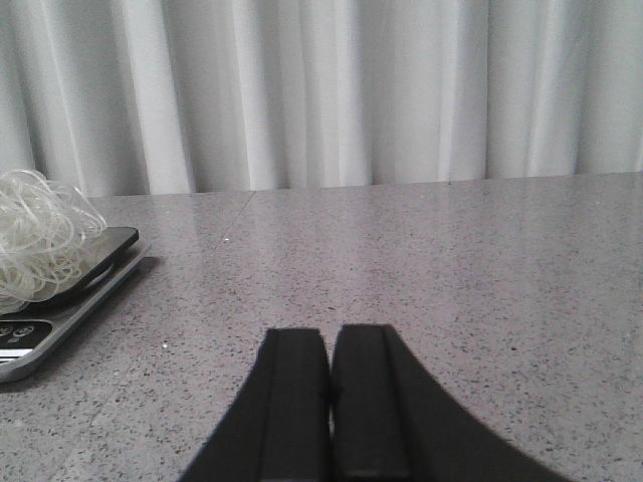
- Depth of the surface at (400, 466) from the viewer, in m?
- 0.069 m
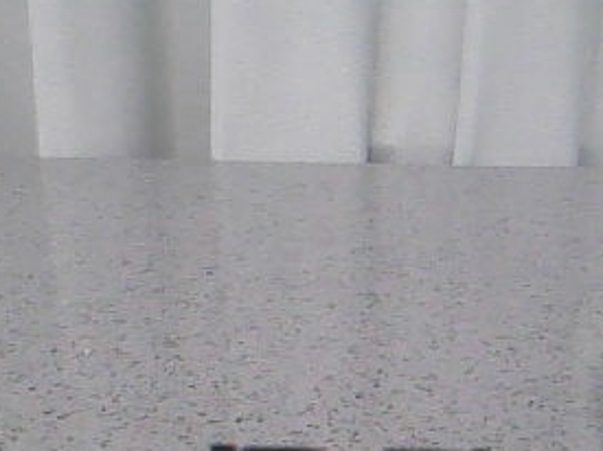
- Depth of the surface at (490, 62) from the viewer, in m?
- 0.694 m
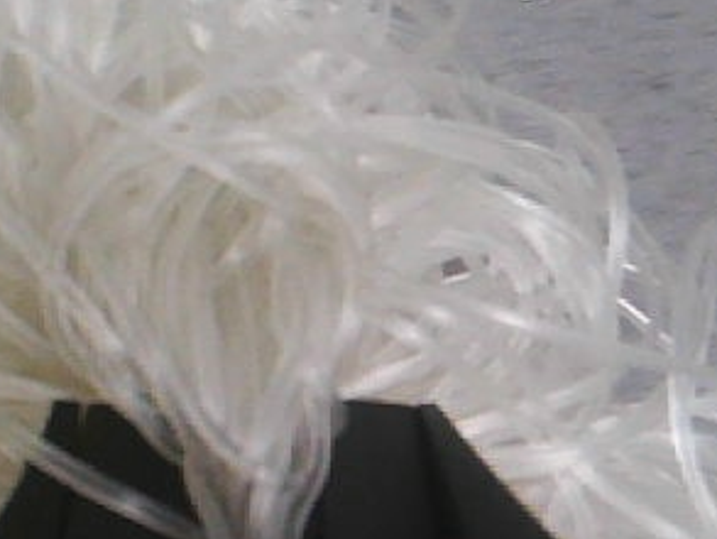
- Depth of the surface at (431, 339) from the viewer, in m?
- 0.145 m
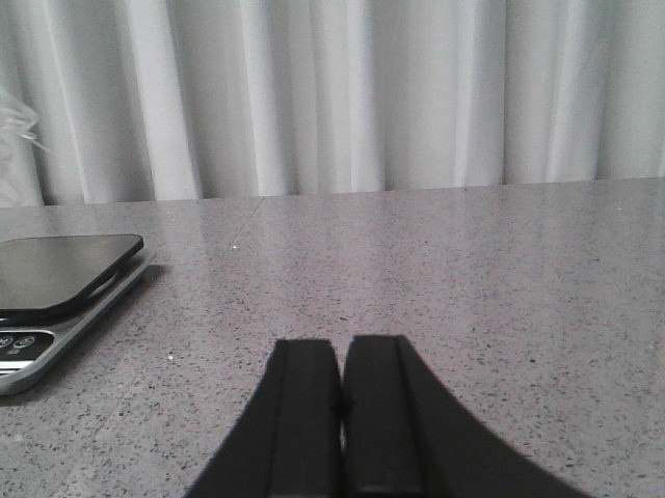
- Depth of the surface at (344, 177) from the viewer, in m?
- 0.717 m
